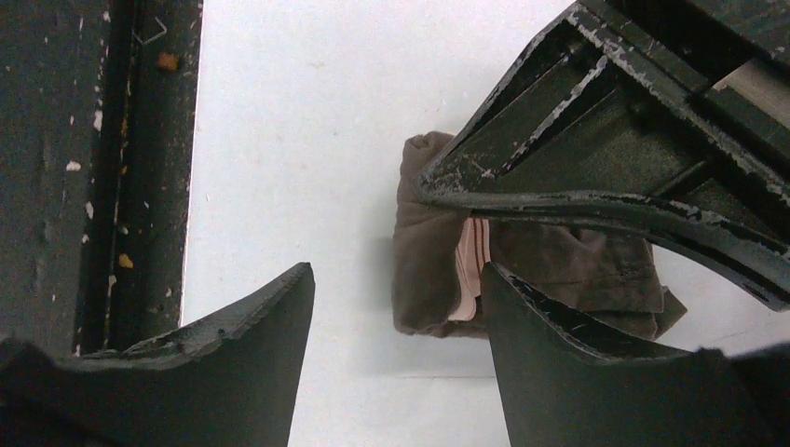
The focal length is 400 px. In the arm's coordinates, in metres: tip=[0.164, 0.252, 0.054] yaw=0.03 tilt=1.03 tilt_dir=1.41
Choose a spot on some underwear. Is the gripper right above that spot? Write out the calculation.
Underwear: at (423, 242)
Going straight down, the gripper lands at: (394, 271)
Offset right in the image ~ 0.009 m
Offset up in the image ~ 0.011 m
Image right, in the arm's axes = (cos(yaw), sin(yaw)) = (cos(0.03), sin(0.03)) = (1.000, 0.030)
Image up, in the arm's axes = (-sin(yaw), cos(yaw)) = (-0.030, 1.000)
Move = offset right * image right + offset up * image up = 0.009 * (1.000, 0.030) + 0.011 * (-0.030, 1.000) = (0.009, 0.011) m
Goal = tip + move = (0.164, 0.252) + (0.009, 0.011) = (0.173, 0.263) m
Length of the move = sqrt(0.009**2 + 0.011**2) = 0.014 m
Lined up (within 0.02 m)? 0.014 < 0.02, so yes
